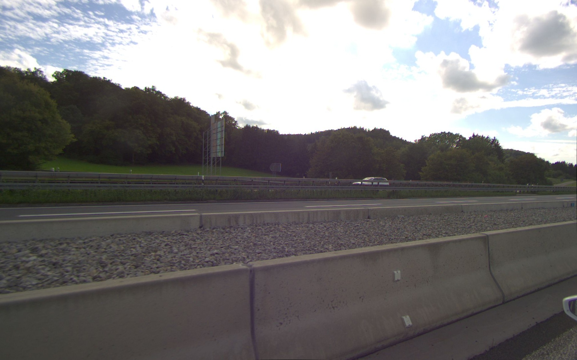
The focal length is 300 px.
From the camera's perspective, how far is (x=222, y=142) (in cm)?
3301

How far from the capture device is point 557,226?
5.42 metres

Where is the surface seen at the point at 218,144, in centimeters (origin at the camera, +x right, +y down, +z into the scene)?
(-821, -413, 3375)

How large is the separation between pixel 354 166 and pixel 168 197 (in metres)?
44.2

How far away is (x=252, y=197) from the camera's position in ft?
66.2

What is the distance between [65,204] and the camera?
1400 centimetres

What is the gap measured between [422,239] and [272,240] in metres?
2.22

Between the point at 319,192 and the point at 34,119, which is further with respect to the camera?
the point at 34,119

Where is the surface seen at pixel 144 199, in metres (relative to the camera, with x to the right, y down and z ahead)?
(-8.31, 0.93, 16.83)

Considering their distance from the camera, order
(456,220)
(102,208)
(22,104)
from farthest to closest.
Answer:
(22,104)
(102,208)
(456,220)

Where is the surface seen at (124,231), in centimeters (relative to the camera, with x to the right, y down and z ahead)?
(-223, 63, 396)

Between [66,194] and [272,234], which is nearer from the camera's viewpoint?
[272,234]

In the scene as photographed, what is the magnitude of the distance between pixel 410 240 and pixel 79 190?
57.6 feet

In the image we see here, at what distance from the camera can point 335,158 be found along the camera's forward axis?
57.8 m

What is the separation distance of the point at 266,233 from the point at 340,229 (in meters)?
1.25

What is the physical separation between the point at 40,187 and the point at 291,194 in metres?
14.5

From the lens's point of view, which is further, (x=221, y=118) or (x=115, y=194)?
(x=221, y=118)

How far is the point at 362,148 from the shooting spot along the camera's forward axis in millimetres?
55179

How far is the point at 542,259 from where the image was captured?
487cm

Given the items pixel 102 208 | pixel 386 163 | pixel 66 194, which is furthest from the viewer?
pixel 386 163

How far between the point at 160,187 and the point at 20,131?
77.8 feet

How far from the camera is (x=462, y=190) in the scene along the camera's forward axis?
112 ft

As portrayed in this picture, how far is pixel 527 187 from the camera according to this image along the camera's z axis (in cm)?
4600
